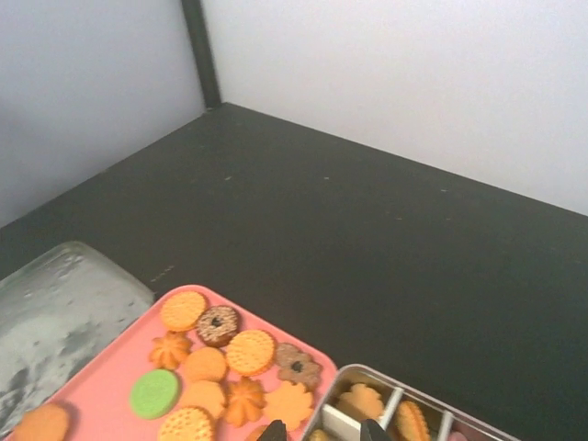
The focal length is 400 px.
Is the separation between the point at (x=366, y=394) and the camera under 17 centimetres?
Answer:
No.
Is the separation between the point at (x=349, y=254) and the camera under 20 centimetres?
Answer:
No.
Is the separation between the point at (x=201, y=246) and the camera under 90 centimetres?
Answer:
Yes.
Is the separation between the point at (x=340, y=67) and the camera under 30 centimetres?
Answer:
No.
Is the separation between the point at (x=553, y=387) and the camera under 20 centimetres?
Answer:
No.
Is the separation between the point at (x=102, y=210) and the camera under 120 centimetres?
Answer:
Yes.
